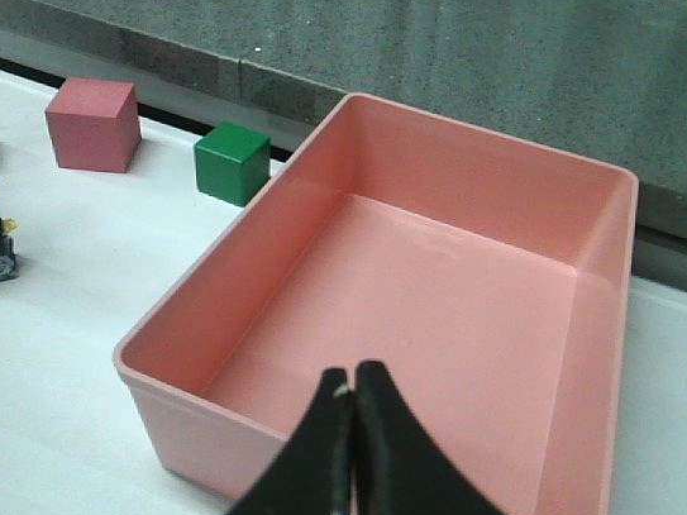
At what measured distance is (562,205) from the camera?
19.83 inches

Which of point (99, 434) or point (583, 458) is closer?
point (583, 458)

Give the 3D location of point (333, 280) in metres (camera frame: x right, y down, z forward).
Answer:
(-0.008, 0.018, 0.491)

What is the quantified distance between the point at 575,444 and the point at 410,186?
0.881 feet

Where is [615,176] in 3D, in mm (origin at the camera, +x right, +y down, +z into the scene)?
(207, -62, 475)

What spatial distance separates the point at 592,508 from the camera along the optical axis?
28.6cm

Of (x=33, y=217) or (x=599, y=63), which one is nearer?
(x=33, y=217)

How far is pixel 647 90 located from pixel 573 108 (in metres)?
0.101

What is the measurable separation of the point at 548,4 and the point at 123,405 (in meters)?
0.649

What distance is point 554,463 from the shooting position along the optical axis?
14.66 inches

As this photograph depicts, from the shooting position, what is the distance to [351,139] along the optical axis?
0.532 m

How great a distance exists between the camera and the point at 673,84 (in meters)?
0.618

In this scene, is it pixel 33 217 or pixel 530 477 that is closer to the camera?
pixel 530 477

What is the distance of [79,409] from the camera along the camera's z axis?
39.5 centimetres

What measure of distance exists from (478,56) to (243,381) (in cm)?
40.2

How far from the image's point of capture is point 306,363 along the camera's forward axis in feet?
1.410

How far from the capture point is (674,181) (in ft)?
1.592

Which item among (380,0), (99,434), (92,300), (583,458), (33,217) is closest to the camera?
(583,458)

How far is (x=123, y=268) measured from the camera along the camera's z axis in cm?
48.8

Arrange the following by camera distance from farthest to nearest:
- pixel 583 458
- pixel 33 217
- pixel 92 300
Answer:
pixel 33 217 → pixel 92 300 → pixel 583 458

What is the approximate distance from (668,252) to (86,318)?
46.0 cm

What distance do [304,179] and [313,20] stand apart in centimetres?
24.8

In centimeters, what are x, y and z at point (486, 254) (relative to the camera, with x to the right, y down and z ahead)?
(12.3, -0.2, 53.3)
